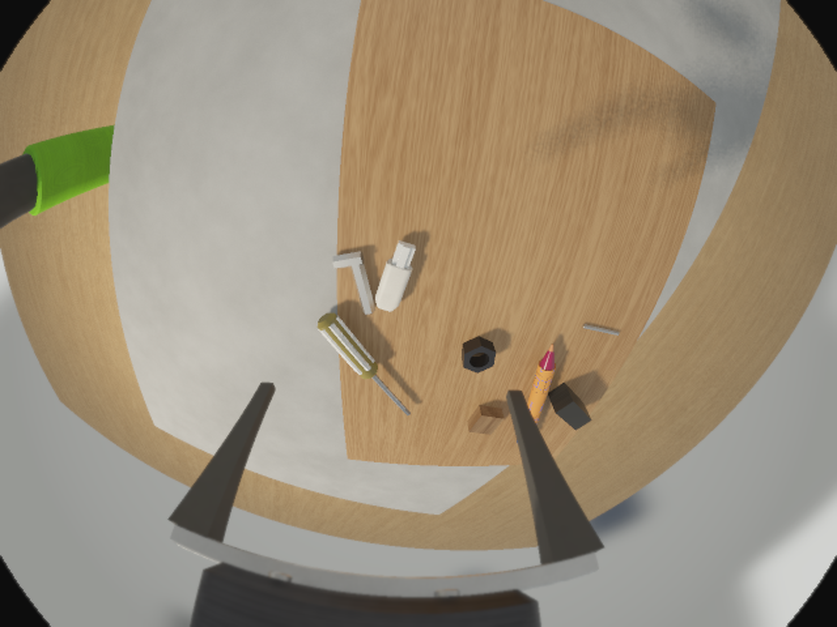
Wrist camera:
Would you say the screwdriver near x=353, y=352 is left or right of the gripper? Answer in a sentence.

Measured against the claw, the screwdriver near x=353, y=352 lies left.

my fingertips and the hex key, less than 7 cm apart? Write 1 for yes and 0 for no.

0

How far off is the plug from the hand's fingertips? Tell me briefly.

Straight-line range from the fingertips to the plug: 10.5 cm.

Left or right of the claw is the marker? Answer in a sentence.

With respect to the fingers, the marker is located on the right.

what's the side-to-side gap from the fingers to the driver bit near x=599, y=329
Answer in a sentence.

With respect to the gripper tips, the lateral displacement of the driver bit near x=599, y=329 is 17.4 cm right.

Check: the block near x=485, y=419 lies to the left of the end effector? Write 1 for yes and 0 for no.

0

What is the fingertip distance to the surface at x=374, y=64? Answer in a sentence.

The surface at x=374, y=64 is located 17.9 cm from the end effector's fingertips.

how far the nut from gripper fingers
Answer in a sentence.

The straight-line distance between the gripper tips and the nut is 15.5 cm.

